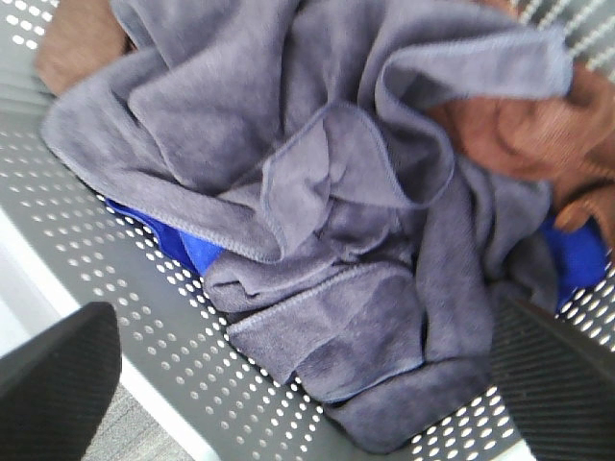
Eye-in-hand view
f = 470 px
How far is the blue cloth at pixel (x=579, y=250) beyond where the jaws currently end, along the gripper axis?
About 12.5 cm.
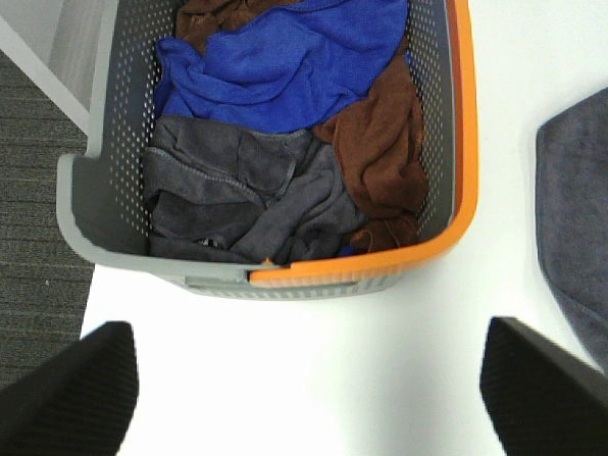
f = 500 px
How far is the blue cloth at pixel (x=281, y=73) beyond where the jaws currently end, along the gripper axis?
About 41.1 cm.
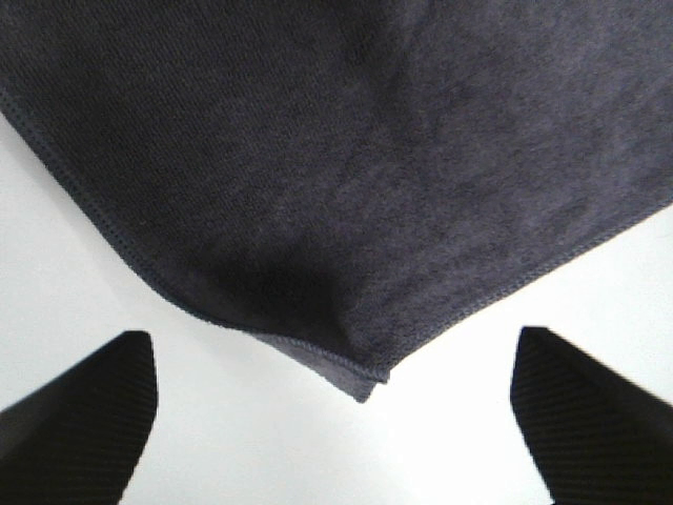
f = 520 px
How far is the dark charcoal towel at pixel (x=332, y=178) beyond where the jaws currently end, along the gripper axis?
About 7.8 cm.
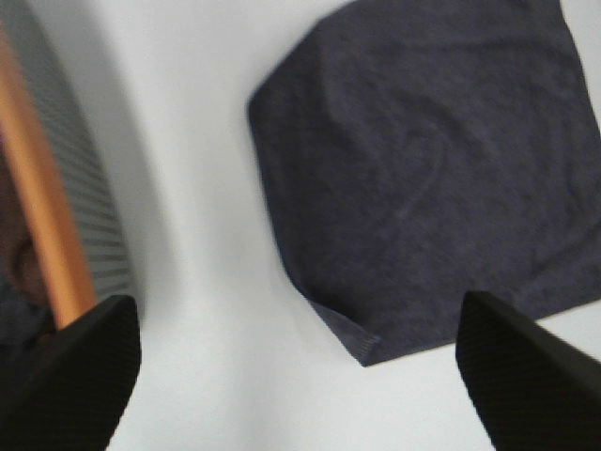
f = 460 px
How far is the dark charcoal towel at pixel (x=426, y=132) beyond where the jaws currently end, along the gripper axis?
About 33.3 cm.
